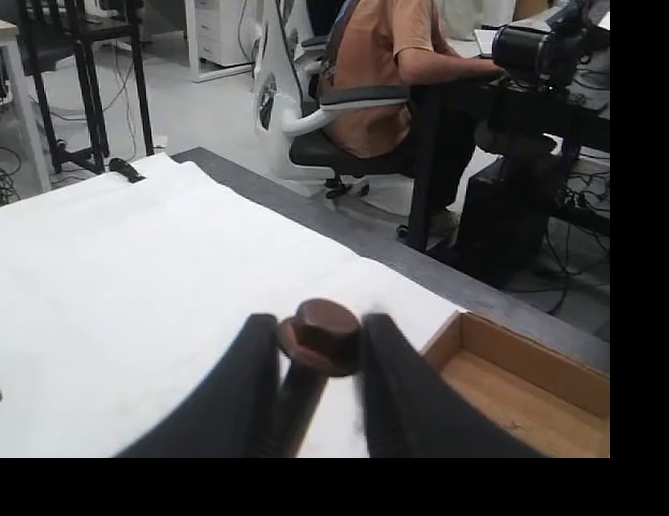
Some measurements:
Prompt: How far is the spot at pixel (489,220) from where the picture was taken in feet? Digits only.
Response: 5.5

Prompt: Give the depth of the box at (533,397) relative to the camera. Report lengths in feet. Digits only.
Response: 1.5

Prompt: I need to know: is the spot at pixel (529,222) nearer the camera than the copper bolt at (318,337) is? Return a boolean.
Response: False

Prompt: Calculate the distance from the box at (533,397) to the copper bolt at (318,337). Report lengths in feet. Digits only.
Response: 1.4

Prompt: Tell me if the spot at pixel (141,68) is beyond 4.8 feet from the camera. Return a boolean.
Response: True

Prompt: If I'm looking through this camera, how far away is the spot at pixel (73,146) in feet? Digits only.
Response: 8.1

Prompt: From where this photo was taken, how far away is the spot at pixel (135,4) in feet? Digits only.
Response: 6.7

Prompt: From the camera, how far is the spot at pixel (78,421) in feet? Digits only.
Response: 1.4

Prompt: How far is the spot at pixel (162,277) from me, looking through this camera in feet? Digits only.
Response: 2.0

